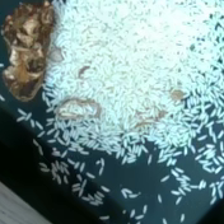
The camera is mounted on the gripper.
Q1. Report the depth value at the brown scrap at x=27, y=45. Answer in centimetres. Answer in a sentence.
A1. Along the camera's viewing axis, the brown scrap at x=27, y=45 is 25.8 centimeters out.

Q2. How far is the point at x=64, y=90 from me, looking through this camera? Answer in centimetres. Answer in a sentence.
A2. The point at x=64, y=90 has a depth from the camera of 28.1 centimeters.

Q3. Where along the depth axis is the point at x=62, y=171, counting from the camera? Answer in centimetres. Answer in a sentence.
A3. The camera sees the point at x=62, y=171 at a depth of 28.8 centimeters.

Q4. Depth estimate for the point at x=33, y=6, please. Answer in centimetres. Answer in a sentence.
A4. Seen from the camera, the point at x=33, y=6 lies at a depth of 25.6 centimeters.

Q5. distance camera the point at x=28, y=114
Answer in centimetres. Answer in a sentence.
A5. Looking through the camera, the point at x=28, y=114 is about 28.6 centimeters away.

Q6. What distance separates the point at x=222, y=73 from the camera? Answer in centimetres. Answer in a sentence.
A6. Measured from the camera, the point at x=222, y=73 is 27.7 centimeters away.

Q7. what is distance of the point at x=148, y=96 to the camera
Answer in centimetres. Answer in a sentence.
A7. Measured from the camera, the point at x=148, y=96 is 28.0 centimeters away.

